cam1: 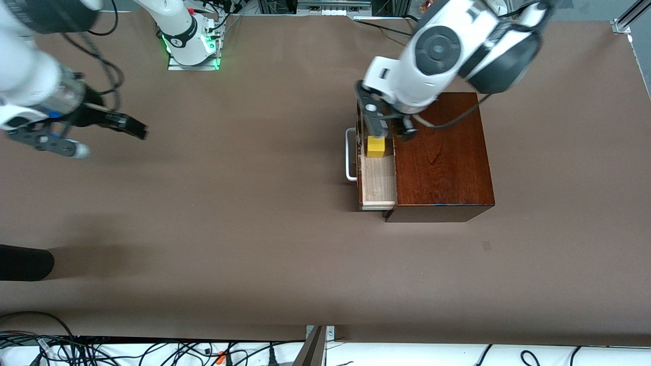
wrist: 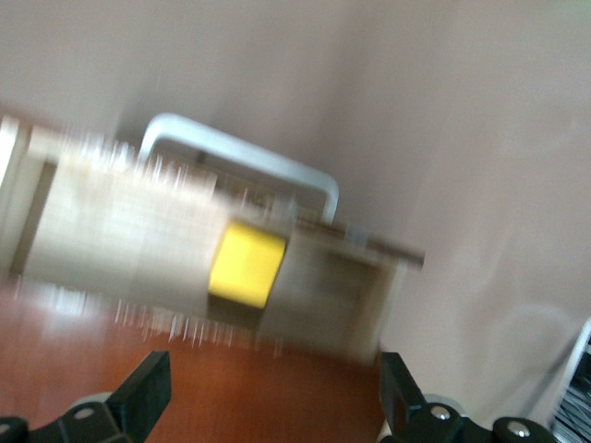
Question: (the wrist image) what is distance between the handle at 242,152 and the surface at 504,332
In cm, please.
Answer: Best guess: 50.4 cm.

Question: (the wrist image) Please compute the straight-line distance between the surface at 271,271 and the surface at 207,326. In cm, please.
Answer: That's roughly 7.9 cm.

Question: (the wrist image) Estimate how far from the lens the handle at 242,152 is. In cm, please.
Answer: About 44.1 cm.

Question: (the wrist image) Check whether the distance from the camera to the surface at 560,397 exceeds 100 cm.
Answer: no

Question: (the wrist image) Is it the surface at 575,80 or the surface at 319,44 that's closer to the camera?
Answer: The surface at 319,44 sits closer.

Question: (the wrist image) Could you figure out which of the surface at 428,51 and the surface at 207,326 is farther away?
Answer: The surface at 428,51, I'd say.

